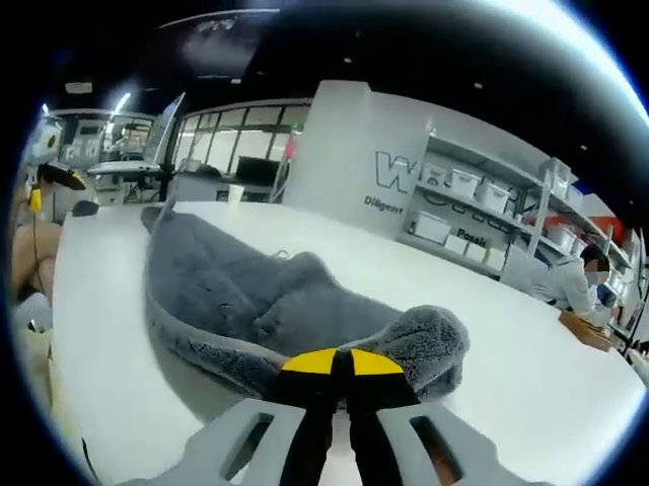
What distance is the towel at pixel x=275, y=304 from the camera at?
About 9.6 inches
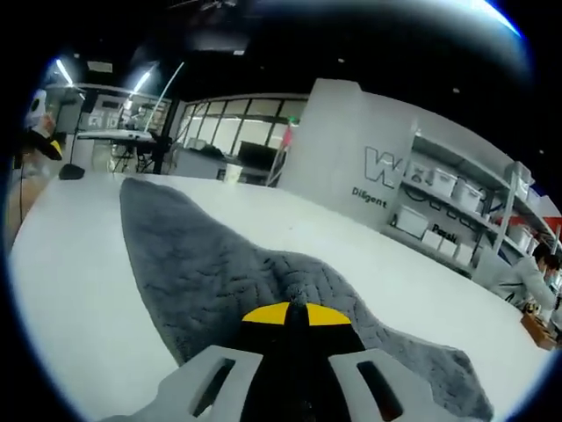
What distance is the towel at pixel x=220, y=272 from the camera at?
About 7.3 inches
